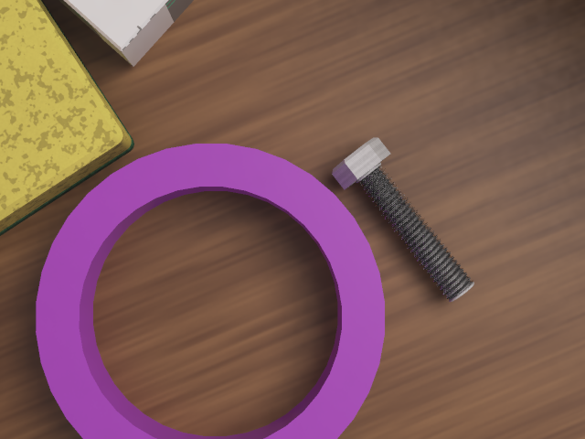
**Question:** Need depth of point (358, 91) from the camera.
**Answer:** About 356mm.

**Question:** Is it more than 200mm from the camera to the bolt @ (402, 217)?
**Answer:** Yes.

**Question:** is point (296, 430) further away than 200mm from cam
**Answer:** Yes.

